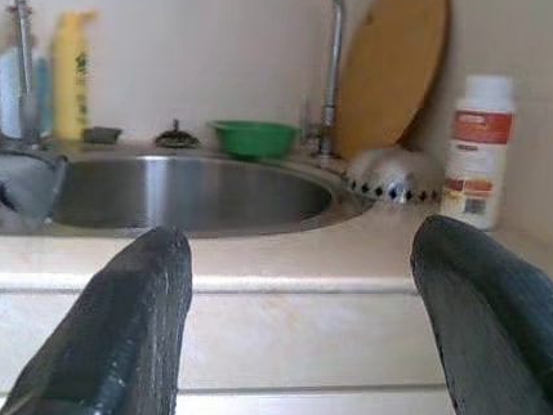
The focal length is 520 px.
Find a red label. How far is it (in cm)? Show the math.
Location: (484, 126)
Endpoints: (456, 125), (511, 129)
Size in the image = √((511 − 456)² + (129 − 125)²) = 55 px
True size ≈ 4.5 cm
Distance from the camera = focal length × true size ÷ size in the image = 520 × 4.5 ÷ 55 = 42.5 cm
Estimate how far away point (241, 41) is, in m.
0.870
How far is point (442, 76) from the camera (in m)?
0.645
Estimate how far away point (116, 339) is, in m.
0.062
